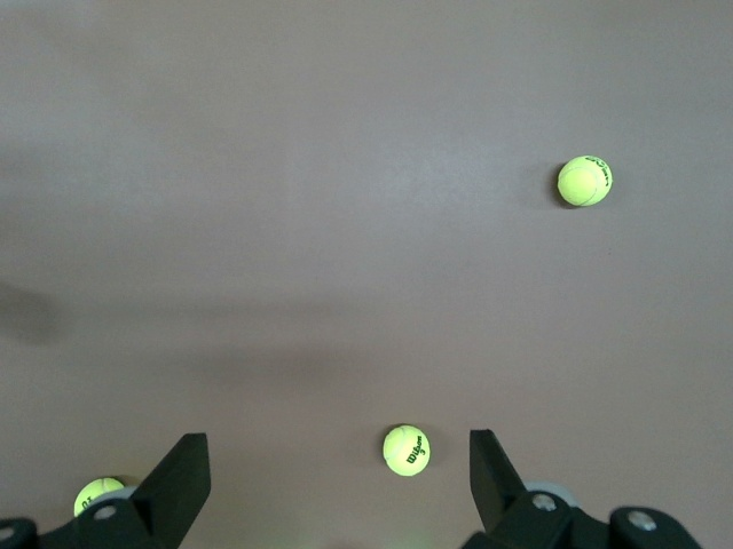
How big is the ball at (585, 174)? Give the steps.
Actual size ≈ 6.6 cm
Edges: (585, 156), (585, 206)
Size in pixels = 206 − 156 = 50 px
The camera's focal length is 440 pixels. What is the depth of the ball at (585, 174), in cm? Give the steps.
Depth = focal length × actual size ÷ size in pixels = 440 × 6.6 ÷ 50 = 58.1 cm
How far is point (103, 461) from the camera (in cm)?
68.4
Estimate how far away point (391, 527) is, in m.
0.692
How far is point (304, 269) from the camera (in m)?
0.644
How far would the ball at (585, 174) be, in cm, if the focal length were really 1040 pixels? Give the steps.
Depth = focal length × actual size ÷ size in pixels = 1040 × 6.6 ÷ 50 = 137.3 cm
